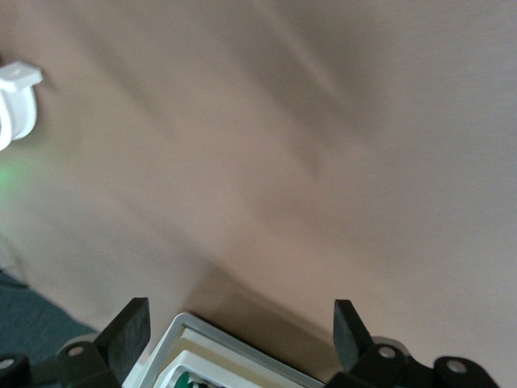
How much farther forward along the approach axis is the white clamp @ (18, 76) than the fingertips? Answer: 6.0 cm
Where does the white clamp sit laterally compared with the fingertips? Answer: 15.5 cm left
